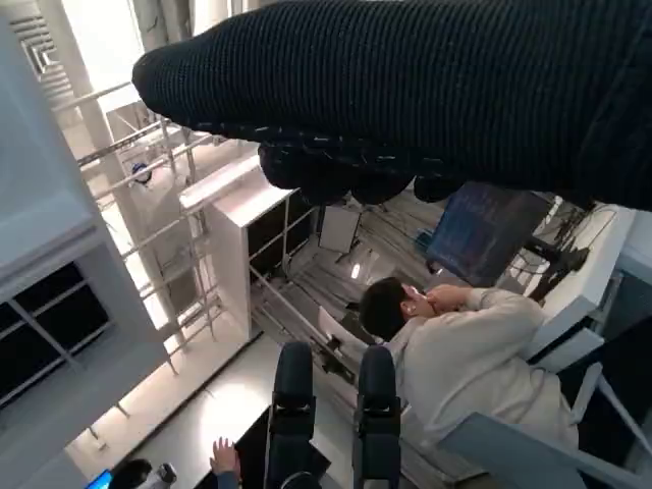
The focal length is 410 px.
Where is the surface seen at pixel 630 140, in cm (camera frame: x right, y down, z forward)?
(4.0, -1.3, 5.3)

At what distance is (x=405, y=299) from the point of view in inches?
50.77

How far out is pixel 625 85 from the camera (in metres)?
0.05

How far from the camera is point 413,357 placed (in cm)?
108.9

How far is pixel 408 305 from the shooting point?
1.26 meters

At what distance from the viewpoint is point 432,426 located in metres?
1.07

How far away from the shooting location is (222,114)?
3.29 inches

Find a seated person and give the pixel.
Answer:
[464, 357]

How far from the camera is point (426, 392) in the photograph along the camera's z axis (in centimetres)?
107.9

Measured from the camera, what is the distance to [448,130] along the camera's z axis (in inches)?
2.61
